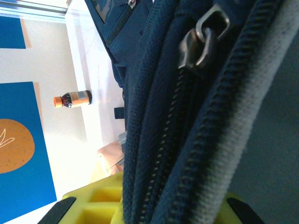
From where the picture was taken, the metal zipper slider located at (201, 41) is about 5.6 centimeters away.
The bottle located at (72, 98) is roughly 4.3 centimeters across.
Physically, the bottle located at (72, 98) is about 10.5 centimeters in length.
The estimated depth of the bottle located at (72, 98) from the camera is 51.8 centimeters.
